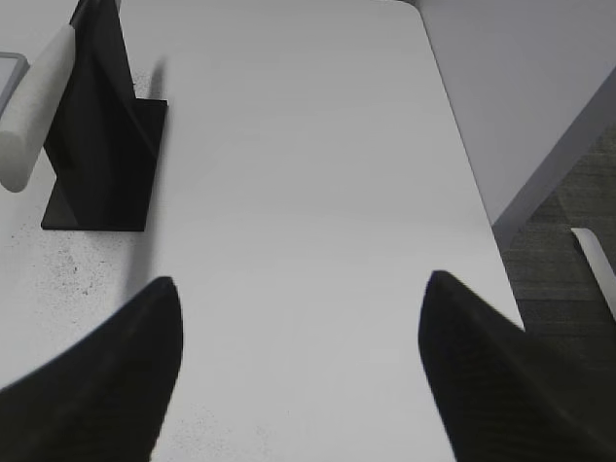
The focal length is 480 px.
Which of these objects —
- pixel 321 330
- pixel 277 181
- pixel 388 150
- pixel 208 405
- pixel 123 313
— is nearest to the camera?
pixel 123 313

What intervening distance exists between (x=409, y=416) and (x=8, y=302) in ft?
0.967

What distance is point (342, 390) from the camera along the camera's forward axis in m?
0.340

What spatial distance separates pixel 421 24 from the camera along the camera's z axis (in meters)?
0.614

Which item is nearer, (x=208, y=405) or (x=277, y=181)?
(x=208, y=405)

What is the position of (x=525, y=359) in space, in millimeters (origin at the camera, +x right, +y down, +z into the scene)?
(36, 21, 81)

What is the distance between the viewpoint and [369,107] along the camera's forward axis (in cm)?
51.1

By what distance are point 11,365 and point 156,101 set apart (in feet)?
0.882

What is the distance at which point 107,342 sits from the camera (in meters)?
0.087

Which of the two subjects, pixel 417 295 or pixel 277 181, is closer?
pixel 417 295

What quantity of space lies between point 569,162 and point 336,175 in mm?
194

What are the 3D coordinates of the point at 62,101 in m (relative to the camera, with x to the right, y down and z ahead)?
(-0.152, -0.080, 0.296)

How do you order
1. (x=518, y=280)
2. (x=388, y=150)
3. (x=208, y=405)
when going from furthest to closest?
(x=518, y=280)
(x=388, y=150)
(x=208, y=405)

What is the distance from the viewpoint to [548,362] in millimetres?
80

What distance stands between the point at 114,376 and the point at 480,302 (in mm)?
72

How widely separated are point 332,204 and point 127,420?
35.4 centimetres

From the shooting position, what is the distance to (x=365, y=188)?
1.465 feet

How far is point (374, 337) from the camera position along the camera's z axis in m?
0.365

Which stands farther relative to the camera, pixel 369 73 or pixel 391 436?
pixel 369 73

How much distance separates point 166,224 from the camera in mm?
399

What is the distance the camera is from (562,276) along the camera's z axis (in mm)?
1453

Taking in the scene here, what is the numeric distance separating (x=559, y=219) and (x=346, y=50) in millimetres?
1294

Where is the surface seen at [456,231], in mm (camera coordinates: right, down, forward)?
(134, 1, 430)
